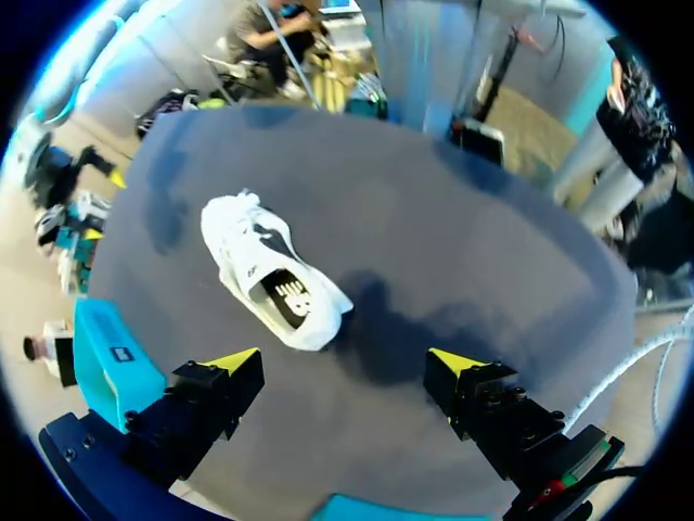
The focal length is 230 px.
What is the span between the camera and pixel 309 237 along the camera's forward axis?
33.9cm

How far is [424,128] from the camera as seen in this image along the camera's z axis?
63.7 centimetres

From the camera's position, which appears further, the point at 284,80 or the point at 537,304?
the point at 284,80

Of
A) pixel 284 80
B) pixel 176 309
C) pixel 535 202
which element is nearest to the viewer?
pixel 535 202

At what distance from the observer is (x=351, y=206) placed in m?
0.34

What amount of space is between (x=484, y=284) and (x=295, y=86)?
1847mm

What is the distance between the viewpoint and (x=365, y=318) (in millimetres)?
307

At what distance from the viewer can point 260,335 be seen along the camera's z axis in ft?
1.06

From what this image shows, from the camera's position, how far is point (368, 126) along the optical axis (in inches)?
14.12

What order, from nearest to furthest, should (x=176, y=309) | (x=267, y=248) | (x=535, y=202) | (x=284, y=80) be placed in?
(x=267, y=248) < (x=535, y=202) < (x=176, y=309) < (x=284, y=80)

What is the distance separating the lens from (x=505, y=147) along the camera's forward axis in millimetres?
1082

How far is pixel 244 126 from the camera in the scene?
0.41 metres

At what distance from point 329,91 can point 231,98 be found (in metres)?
0.85

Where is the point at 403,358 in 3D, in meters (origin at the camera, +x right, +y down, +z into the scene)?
(0.080, 0.127, 0.290)

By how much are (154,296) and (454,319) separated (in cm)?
58.0

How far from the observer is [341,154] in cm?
35.6

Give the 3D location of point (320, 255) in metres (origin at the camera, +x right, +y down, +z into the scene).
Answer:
(-0.036, -0.015, 0.332)

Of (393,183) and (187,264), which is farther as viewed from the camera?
(187,264)

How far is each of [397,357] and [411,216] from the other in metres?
0.20

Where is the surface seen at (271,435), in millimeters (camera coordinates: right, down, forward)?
(-123, 283, 291)

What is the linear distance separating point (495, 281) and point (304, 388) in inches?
12.73

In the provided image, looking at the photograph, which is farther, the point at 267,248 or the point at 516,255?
the point at 516,255

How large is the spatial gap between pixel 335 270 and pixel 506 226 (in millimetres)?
282
